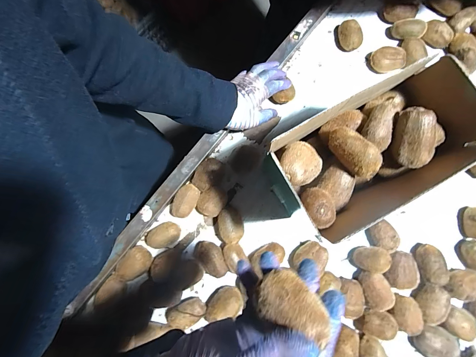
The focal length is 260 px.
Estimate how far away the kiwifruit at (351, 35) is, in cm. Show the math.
Opposite edges: (349, 19), (349, 52)
Real size ≈ 7.1 cm
Apparent size = 52 − 19 = 33 px
Depth = focal length × real size / apparent size = 260 × 7.1 / 33 = 55.9 cm
